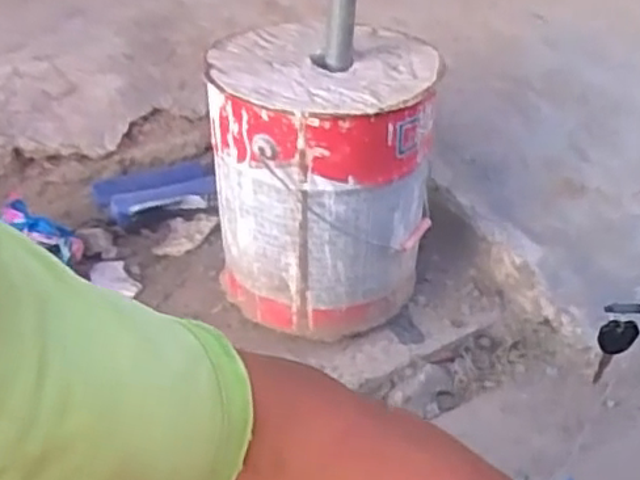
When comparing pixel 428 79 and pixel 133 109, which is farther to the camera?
pixel 133 109

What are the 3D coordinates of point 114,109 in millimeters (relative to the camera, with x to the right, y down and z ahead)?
(-350, -224, 1373)

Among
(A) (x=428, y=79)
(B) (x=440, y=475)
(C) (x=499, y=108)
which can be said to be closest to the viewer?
(B) (x=440, y=475)

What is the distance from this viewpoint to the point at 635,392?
100.3 centimetres

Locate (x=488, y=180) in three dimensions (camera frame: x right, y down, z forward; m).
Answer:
(0.263, -0.093, 1.208)

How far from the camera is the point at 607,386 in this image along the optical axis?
990mm

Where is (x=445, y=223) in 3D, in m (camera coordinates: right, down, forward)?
(0.198, -0.026, 1.229)

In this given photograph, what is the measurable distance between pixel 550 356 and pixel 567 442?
0.593ft

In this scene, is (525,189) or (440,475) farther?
(525,189)

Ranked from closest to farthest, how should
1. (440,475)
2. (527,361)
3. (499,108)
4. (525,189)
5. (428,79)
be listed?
(440,475) < (428,79) < (527,361) < (525,189) < (499,108)

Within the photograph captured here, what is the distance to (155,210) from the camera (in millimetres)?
1285

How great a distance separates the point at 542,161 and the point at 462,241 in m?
0.19

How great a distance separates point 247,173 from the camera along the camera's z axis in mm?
945

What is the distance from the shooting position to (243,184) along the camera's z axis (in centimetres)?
96.2

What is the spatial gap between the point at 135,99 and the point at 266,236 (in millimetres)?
550

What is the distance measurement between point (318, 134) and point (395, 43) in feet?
0.76

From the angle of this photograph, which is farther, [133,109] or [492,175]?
[133,109]

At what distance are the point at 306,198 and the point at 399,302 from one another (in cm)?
25.4

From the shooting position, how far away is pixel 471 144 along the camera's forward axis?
128.9 cm

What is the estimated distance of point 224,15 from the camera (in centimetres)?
149.6

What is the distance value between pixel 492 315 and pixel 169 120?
26.70 inches

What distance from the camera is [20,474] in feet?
0.90

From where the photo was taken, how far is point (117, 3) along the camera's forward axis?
4.782ft
